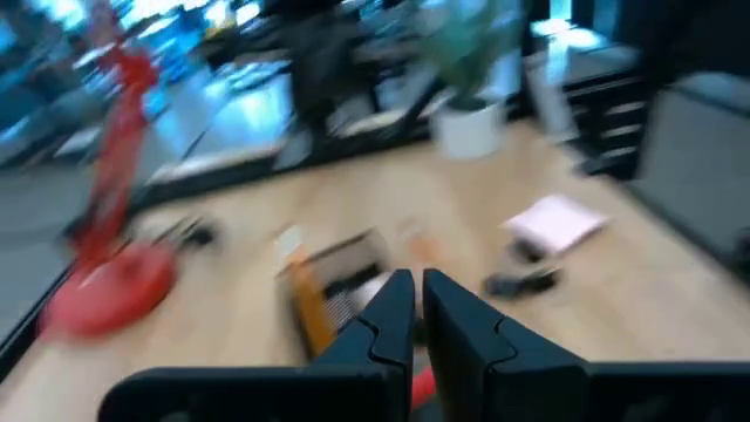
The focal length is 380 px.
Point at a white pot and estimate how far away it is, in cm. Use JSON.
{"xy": [466, 130], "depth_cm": 56.1}
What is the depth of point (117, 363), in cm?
39.1
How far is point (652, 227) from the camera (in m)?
0.394
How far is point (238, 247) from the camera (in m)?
0.515
